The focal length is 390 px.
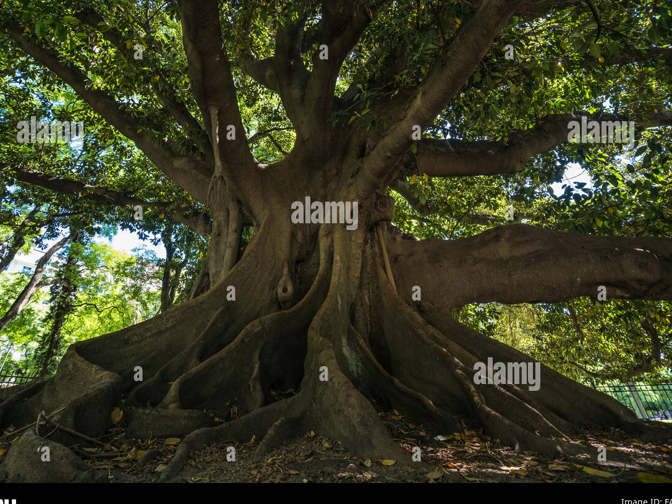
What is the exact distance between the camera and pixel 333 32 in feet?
18.1

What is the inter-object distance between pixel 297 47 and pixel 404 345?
17.1ft

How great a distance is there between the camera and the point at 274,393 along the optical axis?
14.7 ft

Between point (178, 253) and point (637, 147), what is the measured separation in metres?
12.1

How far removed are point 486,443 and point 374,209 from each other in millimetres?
3601

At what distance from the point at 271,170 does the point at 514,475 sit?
16.5 feet

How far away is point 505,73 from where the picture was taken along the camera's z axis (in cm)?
443

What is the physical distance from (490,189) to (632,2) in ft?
14.5

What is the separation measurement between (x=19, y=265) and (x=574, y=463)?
48245 millimetres

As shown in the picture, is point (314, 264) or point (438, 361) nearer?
point (438, 361)

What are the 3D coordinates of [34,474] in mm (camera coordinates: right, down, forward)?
(-1891, 1392, 2412)

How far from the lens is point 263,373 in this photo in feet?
14.4

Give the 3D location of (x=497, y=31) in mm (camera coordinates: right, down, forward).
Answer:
(1420, -1949, 3421)

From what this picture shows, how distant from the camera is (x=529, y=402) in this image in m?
4.32

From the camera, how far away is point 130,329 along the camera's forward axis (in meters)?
4.50

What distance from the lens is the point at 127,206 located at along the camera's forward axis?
9.43 meters

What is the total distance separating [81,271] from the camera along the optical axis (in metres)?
15.4

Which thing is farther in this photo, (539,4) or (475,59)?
(539,4)

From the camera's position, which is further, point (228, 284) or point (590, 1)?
point (228, 284)

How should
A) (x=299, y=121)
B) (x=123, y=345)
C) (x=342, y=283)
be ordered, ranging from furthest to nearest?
(x=299, y=121)
(x=342, y=283)
(x=123, y=345)

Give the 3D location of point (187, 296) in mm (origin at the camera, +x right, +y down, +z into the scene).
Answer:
(-3347, 993, 8634)

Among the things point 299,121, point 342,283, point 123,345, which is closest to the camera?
point 123,345

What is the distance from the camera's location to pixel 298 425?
3551 mm
